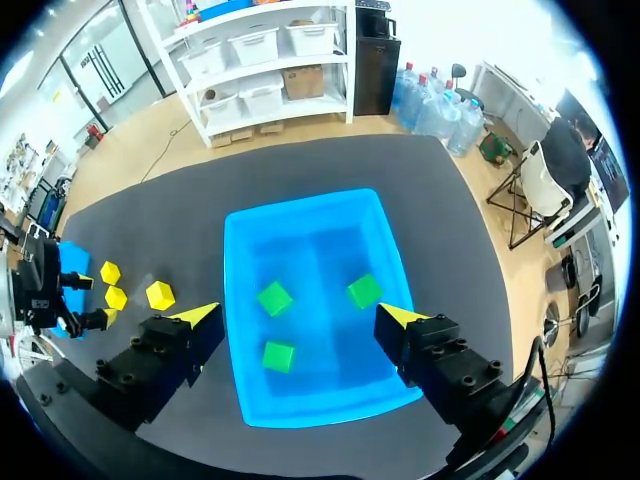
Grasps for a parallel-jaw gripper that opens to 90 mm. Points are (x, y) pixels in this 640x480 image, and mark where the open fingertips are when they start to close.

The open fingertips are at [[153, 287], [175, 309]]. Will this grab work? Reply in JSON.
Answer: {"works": true}

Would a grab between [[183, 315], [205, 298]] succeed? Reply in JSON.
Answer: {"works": false, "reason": "misses"}

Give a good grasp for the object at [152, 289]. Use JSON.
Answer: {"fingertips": [[151, 282], [180, 312]]}

